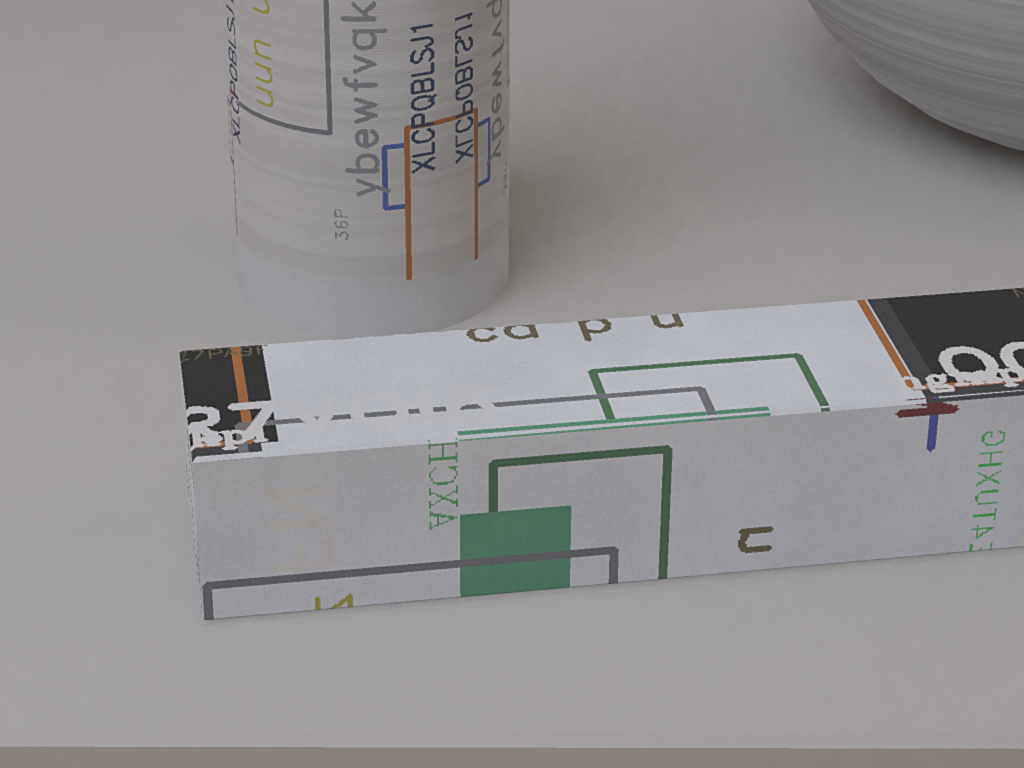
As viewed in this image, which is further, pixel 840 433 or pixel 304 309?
pixel 304 309

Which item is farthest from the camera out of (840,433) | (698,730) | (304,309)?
(304,309)

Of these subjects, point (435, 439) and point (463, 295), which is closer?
point (435, 439)

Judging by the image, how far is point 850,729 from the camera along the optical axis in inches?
19.45

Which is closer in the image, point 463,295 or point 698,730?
point 698,730

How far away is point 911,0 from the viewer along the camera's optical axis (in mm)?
660

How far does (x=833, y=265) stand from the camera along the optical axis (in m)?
0.657

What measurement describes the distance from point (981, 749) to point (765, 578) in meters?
0.064

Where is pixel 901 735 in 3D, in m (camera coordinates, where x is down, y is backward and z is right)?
(0.065, -0.493, 0.072)

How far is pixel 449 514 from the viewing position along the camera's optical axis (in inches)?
20.46

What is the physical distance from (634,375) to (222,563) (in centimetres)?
9.0

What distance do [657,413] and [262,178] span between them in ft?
0.453

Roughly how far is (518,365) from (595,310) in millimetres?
103

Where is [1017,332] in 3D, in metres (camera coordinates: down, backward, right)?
(-0.011, -0.549, 0.105)

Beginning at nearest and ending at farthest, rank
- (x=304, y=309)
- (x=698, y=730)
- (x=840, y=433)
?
(x=698, y=730), (x=840, y=433), (x=304, y=309)

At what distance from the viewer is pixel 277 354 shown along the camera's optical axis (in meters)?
0.539

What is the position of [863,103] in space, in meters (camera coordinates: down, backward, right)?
(-0.079, -0.743, 0.098)

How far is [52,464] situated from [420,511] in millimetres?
99

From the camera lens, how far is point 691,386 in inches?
20.82

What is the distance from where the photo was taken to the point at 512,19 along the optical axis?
79.5 cm

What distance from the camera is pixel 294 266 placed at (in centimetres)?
61.8

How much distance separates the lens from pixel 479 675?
0.508m

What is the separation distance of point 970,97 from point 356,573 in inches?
9.44
